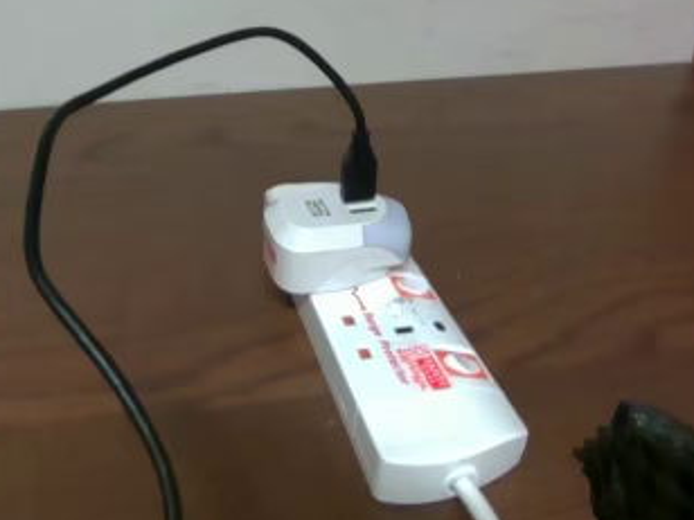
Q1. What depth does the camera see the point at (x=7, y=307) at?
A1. roughly 36.7 cm

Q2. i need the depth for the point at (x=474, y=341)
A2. roughly 37.8 cm

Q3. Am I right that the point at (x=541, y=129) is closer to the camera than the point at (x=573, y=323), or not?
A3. no

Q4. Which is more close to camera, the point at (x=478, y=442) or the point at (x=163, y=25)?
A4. the point at (x=478, y=442)

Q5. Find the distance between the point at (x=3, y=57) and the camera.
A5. roughly 53.7 cm

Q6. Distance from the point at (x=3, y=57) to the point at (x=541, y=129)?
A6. roughly 42.6 cm

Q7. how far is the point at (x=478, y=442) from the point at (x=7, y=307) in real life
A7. roughly 24.3 cm

